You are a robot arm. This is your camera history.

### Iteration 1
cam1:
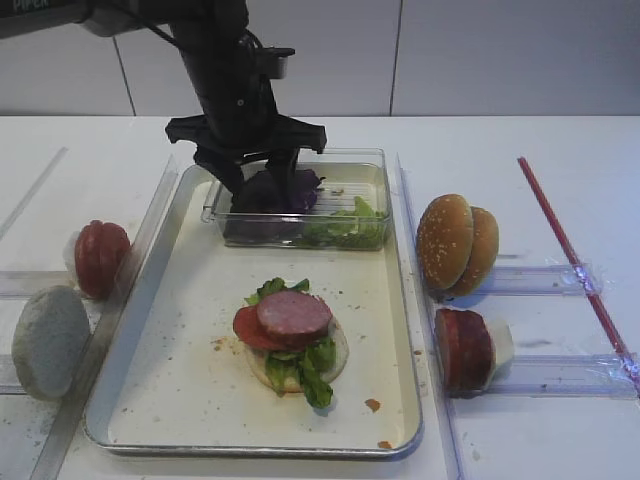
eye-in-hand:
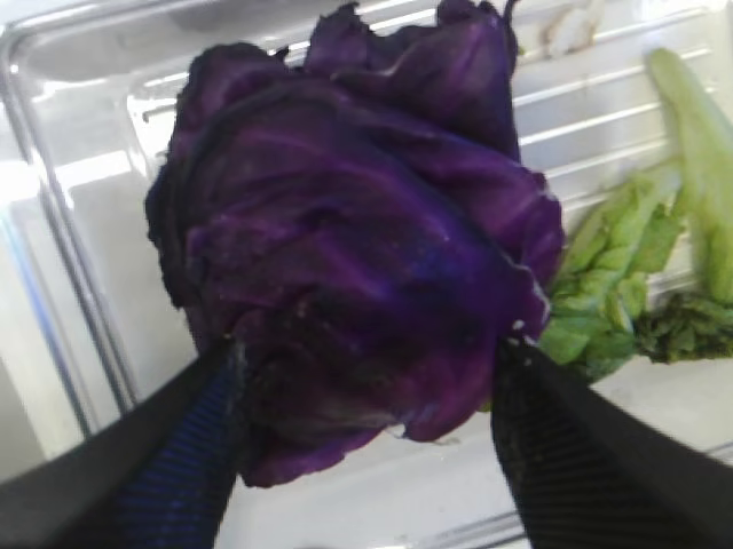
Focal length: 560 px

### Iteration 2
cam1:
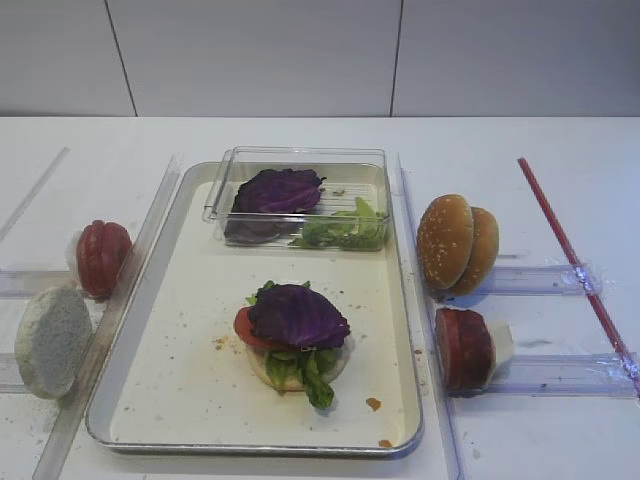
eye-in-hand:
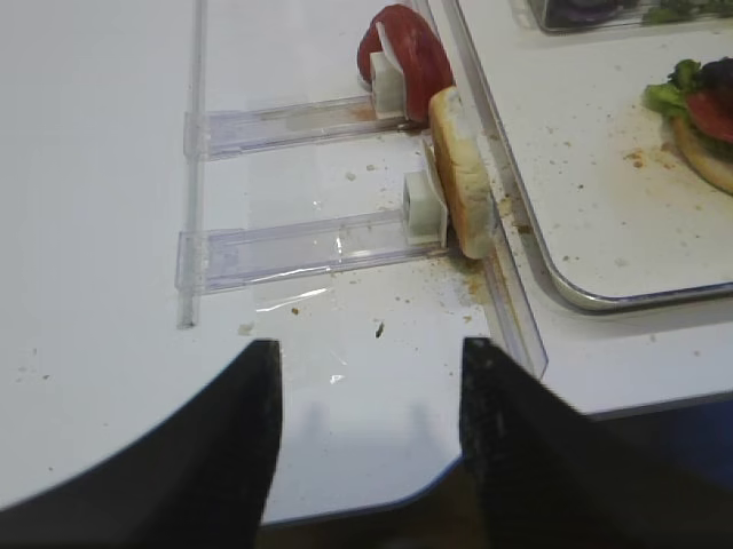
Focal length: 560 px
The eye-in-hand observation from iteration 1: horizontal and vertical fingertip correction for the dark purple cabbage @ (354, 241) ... left 0.4 cm, up 2.5 cm
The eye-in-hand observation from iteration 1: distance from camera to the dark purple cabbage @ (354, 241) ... 12.8 cm
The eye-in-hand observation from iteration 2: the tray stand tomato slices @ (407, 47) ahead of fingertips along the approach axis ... 26.0 cm
